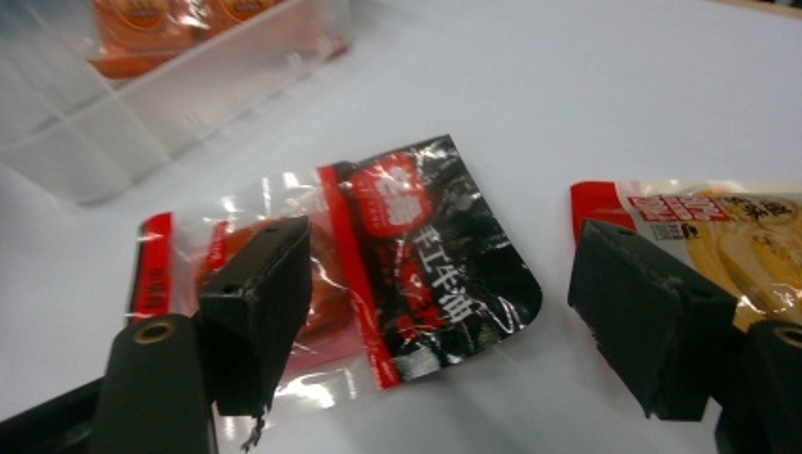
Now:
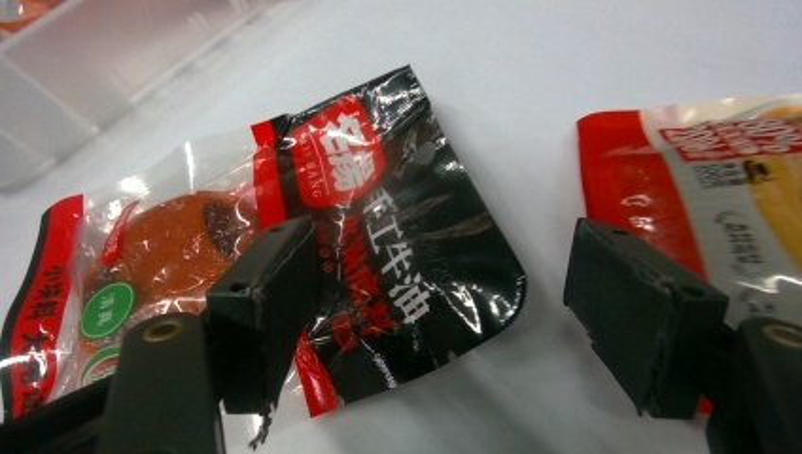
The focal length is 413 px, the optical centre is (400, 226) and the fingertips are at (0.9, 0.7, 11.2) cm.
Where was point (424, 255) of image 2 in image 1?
[467, 275]
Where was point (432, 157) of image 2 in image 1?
[469, 206]
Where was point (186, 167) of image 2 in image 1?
[263, 197]
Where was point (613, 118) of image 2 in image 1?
[596, 186]
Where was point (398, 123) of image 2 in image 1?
[438, 177]
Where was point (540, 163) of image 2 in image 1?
[543, 215]
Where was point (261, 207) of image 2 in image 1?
[334, 233]
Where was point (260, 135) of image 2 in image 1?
[324, 175]
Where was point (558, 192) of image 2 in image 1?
[557, 236]
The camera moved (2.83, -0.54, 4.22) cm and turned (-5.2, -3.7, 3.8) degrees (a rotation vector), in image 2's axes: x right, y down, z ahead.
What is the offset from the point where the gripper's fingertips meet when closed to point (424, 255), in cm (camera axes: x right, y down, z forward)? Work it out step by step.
Same point in image 1: (467, 275)
Lens distortion: small
Without the rotation = (467, 275) rotated by (5.2, 3.7, -3.8) degrees = (496, 232)
Parallax in x = 496 − 424 = 72 px
Pixels from centre = 496 − 400 = 96 px
Depth = (focal length × move right − pixels from centre × move ahead) / parallax = (413 × 2.83 − 96 × 4.22) / 72 = (1168.79 − 405.12) / 72 = 763.67 / 72 = 10.6 cm
Right of the camera = (x − centre x) × depth / focal length = (424 − 400) × 10.6 / 413 = 0.6 cm
Down from the camera = (y − centre y) × depth / focal length = (255 − 226) × 10.6 / 413 = 0.7 cm
From the fingertips = (right, down, depth) − fingertips = (0.6, 0.7, 10.6) − (0.9, 0.7, 11.2) = (-0.3, 0.0, -0.6) cm
Would the fingertips close on that exact spot? yes
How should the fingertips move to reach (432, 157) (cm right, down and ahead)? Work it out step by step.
Same point in image 1: (469, 206)
Lens distortion: small
Without the rotation = (469, 206) rotated by (5.2, 3.7, -3.8) degrees = (495, 162)
Parallax in x = 495 − 432 = 63 px
Pixels from centre = 495 − 400 = 95 px
Depth = (focal length × move right − pixels from centre × move ahead) / parallax = (413 × 2.83 − 95 × 4.22) / 63 = (1168.79 − 400.9) / 63 = 767.89 / 63 = 12.2 cm
Right of the camera = (x − centre x) × depth / focal length = (432 − 400) × 12.2 / 413 = 0.9 cm
Down from the camera = (y − centre y) × depth / focal length = (157 − 226) × 12.2 / 413 = -2.0 cm
From the fingertips = (right, down, depth) − fingertips = (0.9, -2.0, 12.2) − (0.9, 0.7, 11.2) = (0.0, -2.7, 1.0) cm
Would the fingertips close on that exact spot? no
